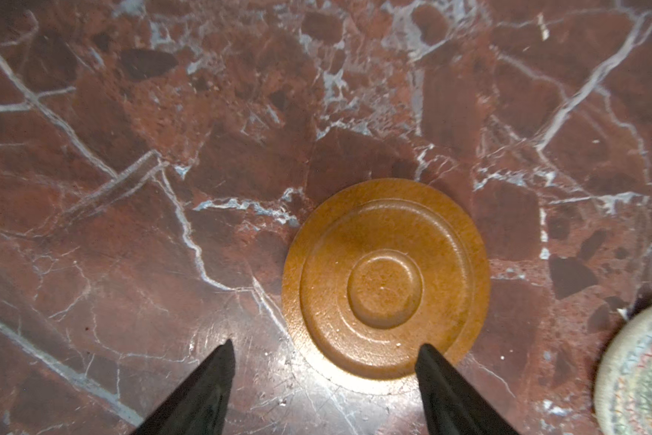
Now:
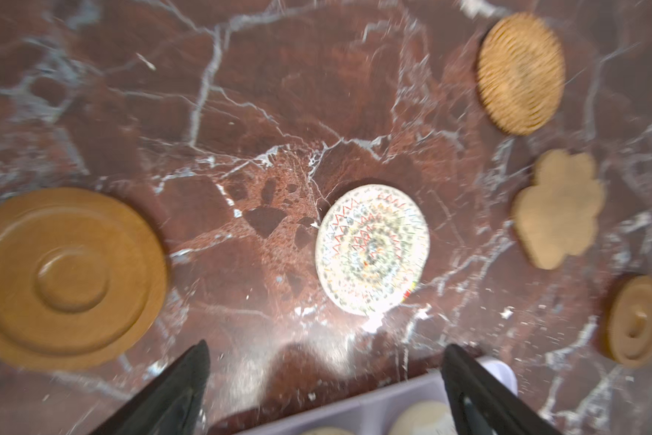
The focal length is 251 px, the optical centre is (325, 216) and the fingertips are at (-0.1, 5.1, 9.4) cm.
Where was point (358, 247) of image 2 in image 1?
out of view
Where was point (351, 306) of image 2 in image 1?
out of view
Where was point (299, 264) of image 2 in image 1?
[578, 351]
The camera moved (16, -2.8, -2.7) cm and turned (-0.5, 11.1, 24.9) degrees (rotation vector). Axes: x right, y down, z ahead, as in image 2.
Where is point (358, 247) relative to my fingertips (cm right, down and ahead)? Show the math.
Same point in image 1: out of view, so can't triangulate
Depth by eye ~ 21.3 cm
Right of the camera = (x - centre x) * depth / focal length = (358 - 325) * 21.3 / 251 = 2.8 cm
Down from the camera = (y - centre y) * depth / focal length = (247 - 216) * 21.3 / 251 = 2.6 cm
From the fingertips = (right, down, depth) - fingertips = (2.8, 2.6, 21.3) - (-0.1, 5.1, 9.4) = (2.9, -2.5, 11.9) cm
If I closed now, would that point be between the fingertips? no
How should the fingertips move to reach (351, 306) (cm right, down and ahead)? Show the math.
Same point in image 1: out of view, so can't triangulate
Depth by eye ~ 21.3 cm
Right of the camera ~ 2.2 cm
Down from the camera ~ 7.2 cm
From the fingertips = (right, down, depth) - fingertips = (2.2, 7.2, 21.3) - (-0.1, 5.1, 9.4) = (2.3, 2.1, 11.9) cm
If I closed now, would that point be between the fingertips? no
